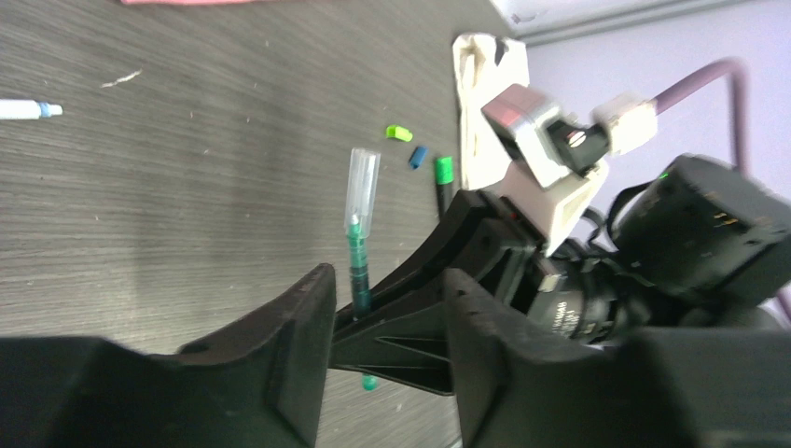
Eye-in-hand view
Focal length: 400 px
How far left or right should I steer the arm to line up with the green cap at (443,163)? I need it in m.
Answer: 0.065 m to the right
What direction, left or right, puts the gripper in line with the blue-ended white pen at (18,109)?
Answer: left
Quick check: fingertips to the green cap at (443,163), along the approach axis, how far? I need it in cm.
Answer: approximately 31.4 cm
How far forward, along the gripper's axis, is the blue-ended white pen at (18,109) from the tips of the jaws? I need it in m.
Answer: approximately 0.079 m
